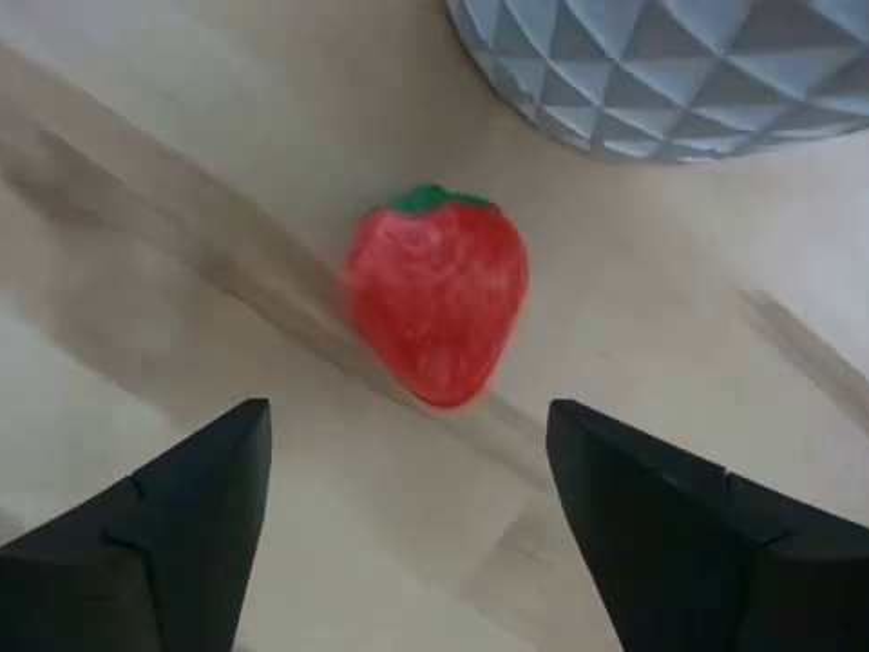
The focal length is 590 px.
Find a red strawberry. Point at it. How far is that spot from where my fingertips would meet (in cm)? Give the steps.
Where the fingertips would meet: at (426, 424), depth ≈ 10.9 cm
Red strawberry: at (437, 316), depth ≈ 13.0 cm
Forward = object depth - fingertip depth = 13.0 - 10.9 = 2.1 cm
Right of the fingertips ≈ 0.4 cm
Down from the fingertips ≈ -2.0 cm
Distance = sqrt(forward^2 + right^2 + down^2) = sqrt(2.1^2 + 0.4^2 + (-2.0)^2) = 2.9 cm
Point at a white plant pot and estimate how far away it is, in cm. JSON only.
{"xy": [699, 64], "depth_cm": 9.9}
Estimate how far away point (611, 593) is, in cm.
8.8
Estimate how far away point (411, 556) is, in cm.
17.1
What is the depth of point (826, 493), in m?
0.192
